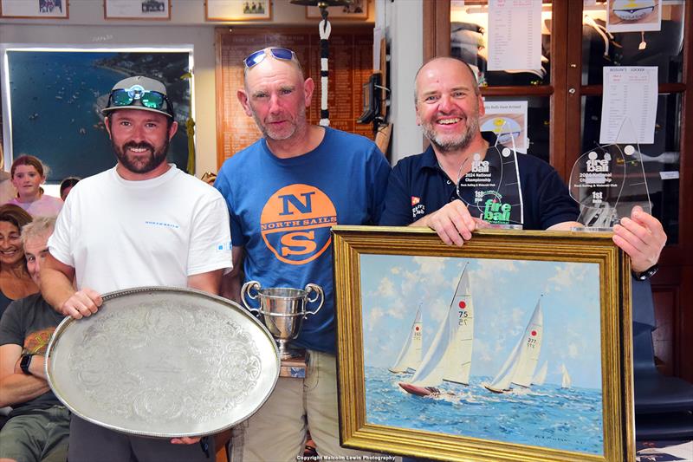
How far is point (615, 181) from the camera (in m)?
1.530
